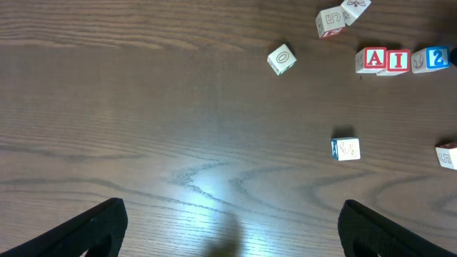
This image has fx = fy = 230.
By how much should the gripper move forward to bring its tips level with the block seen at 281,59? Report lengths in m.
0.276

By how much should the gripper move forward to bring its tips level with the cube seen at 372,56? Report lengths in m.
0.264

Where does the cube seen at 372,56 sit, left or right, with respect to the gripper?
right

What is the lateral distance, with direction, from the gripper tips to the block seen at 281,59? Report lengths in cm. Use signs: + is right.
+7.5

